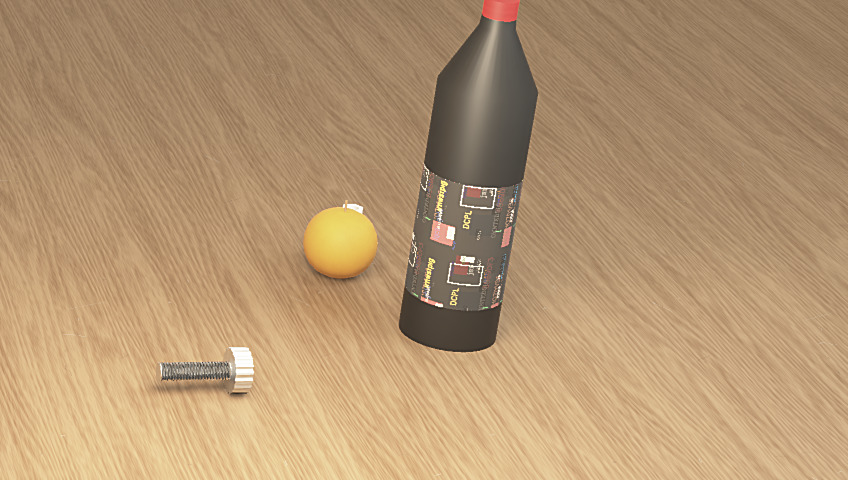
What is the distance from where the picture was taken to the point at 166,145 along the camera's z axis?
8.657 ft

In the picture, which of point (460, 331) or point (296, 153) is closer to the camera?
point (460, 331)

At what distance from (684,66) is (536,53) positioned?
190 millimetres

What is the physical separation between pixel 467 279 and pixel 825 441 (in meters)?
0.34

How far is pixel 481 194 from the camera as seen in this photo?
2.20 metres

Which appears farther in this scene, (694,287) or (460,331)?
(694,287)

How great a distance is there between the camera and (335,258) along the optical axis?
92.15 inches

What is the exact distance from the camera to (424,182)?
7.316ft

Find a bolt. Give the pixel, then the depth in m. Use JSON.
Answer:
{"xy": [225, 370], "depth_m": 2.095}

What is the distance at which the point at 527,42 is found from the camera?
10.424 ft

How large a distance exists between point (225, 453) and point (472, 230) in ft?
1.10

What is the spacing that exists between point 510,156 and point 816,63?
1.17 m

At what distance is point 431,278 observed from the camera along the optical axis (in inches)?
88.11

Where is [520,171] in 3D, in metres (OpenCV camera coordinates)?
(0.083, -0.059, 2.219)

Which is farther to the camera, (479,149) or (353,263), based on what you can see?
(353,263)

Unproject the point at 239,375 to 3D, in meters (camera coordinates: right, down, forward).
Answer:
(-0.150, 0.110, 2.088)

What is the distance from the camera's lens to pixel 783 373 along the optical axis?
2.32 metres

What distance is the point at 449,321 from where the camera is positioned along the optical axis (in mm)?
2245
